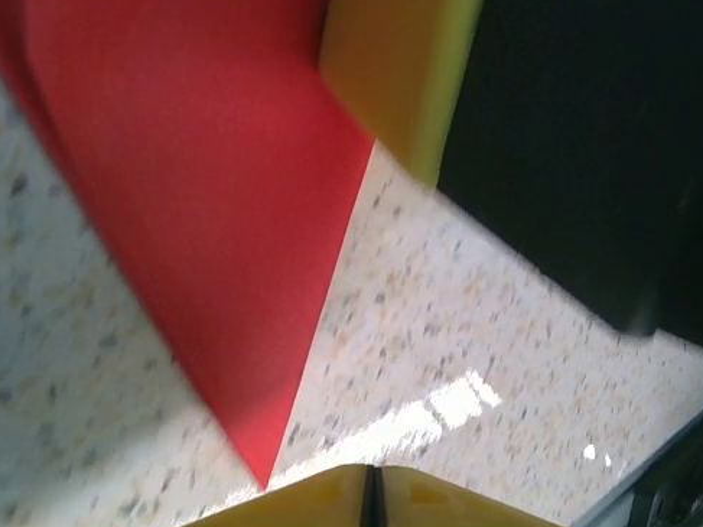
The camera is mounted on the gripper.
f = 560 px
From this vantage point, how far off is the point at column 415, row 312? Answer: Approximately 13.6 centimetres.
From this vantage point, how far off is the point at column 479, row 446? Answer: Approximately 17.3 centimetres.
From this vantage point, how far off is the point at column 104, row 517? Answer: Approximately 10.0 centimetres.
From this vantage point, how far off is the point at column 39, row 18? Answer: Approximately 7.5 centimetres.
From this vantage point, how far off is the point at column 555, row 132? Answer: Approximately 6.7 centimetres.
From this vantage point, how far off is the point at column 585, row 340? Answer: Approximately 19.6 centimetres.
